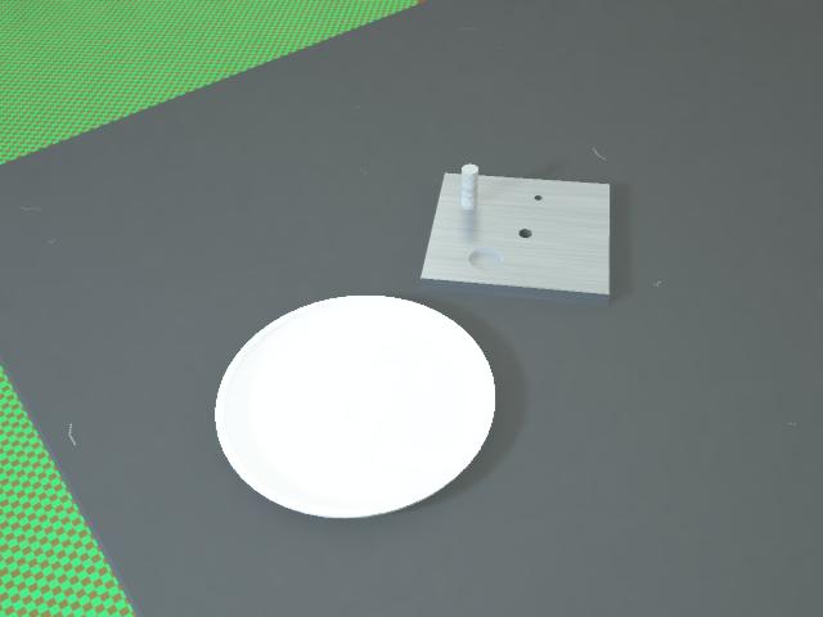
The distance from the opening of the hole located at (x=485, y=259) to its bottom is 0.3 centimetres.
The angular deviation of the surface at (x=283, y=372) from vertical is 90°.
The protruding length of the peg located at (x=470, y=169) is 2.5 centimetres.
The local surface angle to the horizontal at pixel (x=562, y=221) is 0°.
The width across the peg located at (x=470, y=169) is 0.9 centimetres.
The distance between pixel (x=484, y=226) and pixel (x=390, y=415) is 13.7 centimetres.
